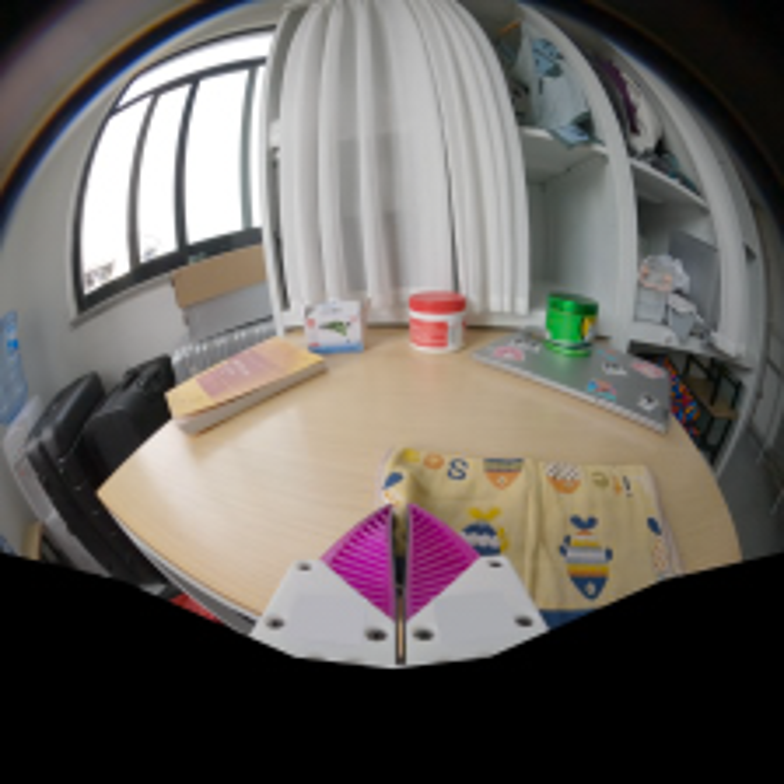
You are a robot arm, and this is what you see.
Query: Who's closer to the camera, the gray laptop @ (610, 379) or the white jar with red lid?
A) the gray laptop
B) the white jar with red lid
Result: A)
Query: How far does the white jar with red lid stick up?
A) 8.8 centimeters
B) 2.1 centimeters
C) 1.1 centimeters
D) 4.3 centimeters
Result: A)
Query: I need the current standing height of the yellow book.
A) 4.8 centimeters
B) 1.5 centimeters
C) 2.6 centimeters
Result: C)
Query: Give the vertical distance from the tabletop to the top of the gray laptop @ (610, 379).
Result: 1.9 centimeters
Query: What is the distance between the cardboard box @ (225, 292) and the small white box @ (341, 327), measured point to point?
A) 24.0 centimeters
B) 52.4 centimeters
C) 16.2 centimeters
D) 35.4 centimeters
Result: B)
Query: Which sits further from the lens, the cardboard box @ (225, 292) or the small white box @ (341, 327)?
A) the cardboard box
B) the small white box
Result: A)
